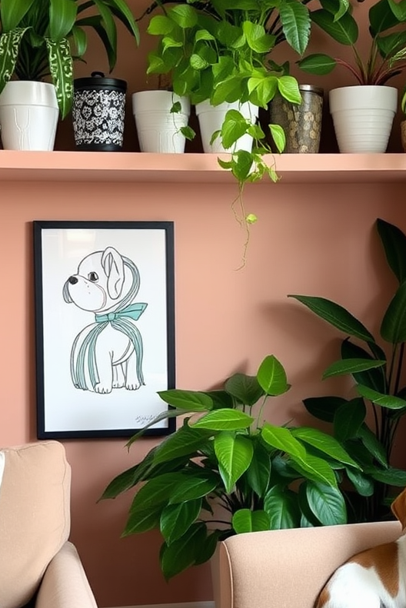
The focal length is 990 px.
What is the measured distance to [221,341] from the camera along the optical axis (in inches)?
126

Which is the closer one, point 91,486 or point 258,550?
point 258,550

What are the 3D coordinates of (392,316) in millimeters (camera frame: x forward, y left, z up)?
(3084, -591, -39)

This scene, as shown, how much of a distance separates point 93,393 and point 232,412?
657 millimetres

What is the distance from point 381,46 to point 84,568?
1866mm

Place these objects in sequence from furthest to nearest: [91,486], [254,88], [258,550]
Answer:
[91,486], [254,88], [258,550]

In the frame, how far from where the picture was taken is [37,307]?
3074 millimetres

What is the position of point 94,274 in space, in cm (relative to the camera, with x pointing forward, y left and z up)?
(310, 33, 9)

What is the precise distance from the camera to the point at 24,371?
310 centimetres

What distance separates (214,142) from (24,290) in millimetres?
751

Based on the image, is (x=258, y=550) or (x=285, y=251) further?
(x=285, y=251)

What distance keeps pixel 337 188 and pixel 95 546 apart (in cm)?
139

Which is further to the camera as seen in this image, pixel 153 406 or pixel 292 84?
pixel 153 406

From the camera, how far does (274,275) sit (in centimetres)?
321

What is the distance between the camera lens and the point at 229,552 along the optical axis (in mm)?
2120

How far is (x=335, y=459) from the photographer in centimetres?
280

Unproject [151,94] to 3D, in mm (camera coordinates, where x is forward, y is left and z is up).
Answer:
(2863, 146, 594)

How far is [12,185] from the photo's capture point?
307 centimetres

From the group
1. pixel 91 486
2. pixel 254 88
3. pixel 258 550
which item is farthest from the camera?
pixel 91 486

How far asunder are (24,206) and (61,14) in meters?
0.64

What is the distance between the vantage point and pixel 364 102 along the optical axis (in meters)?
2.93

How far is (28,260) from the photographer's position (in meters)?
3.09

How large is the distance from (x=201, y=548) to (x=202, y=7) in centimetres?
157
